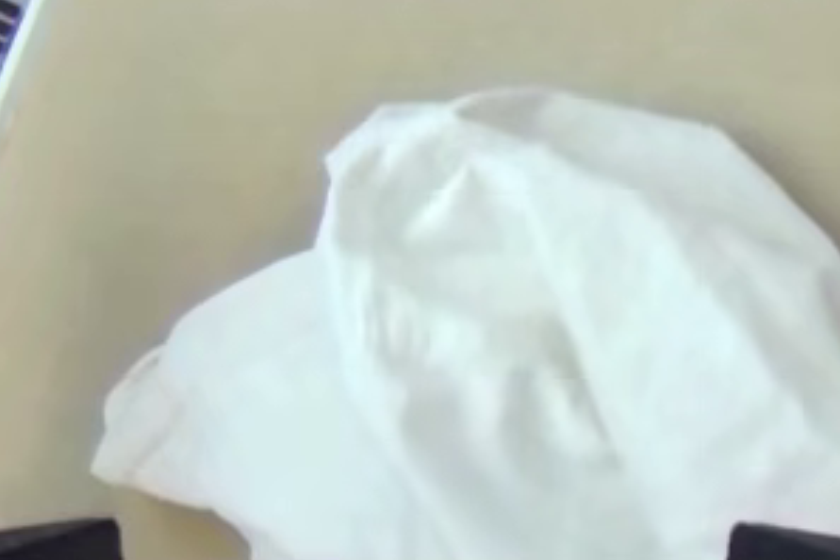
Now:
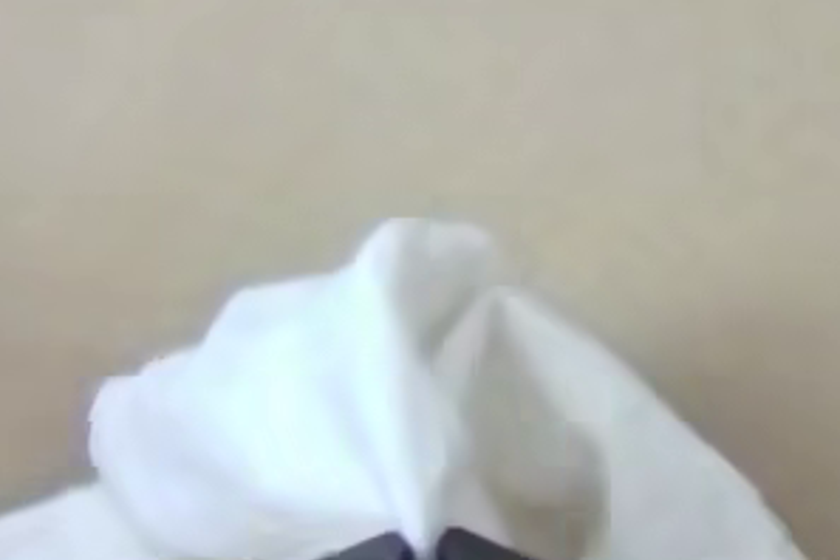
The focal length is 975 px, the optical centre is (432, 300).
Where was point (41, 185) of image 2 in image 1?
[227, 40]
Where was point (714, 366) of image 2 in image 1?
[811, 103]
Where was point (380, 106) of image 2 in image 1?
out of view
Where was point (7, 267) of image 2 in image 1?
[204, 112]
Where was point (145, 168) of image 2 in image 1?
[318, 10]
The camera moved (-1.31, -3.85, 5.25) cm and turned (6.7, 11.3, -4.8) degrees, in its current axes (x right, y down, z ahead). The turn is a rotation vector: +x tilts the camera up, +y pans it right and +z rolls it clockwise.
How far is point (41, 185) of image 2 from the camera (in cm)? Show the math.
In image 1: (227, 40)
Lens distortion: too large to triangulate
Depth by eye ≈ 40.6 cm
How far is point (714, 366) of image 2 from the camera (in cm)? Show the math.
In image 1: (811, 103)
Lens distortion: too large to triangulate
Depth by eye ≈ 26.5 cm
